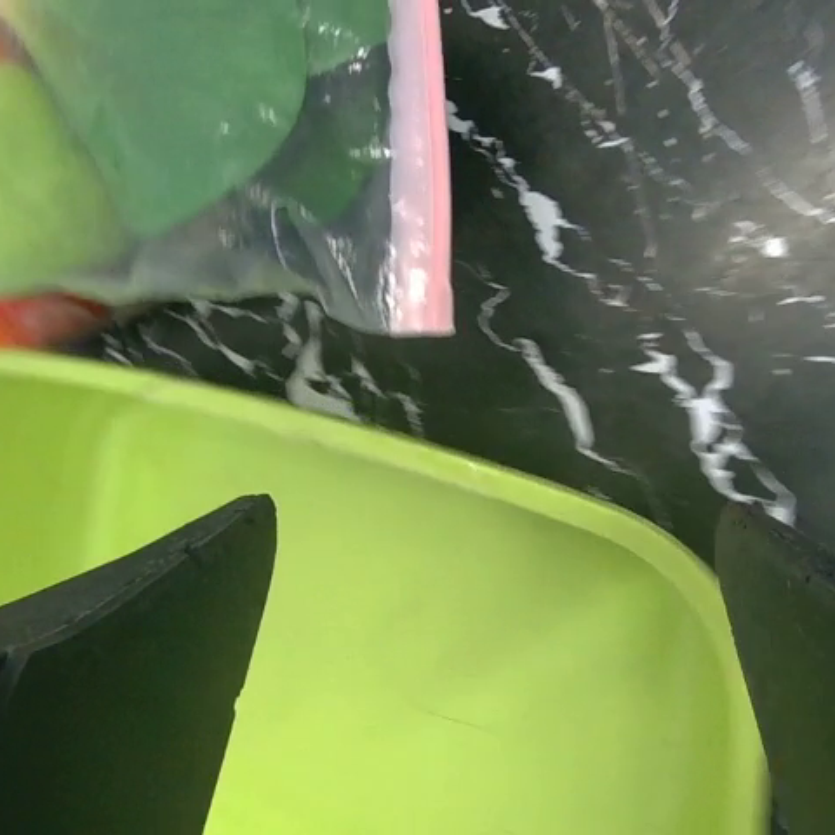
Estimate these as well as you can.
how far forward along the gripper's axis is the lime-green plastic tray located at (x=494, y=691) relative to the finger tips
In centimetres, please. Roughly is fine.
~4 cm
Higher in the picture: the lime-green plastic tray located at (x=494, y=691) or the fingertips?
the fingertips
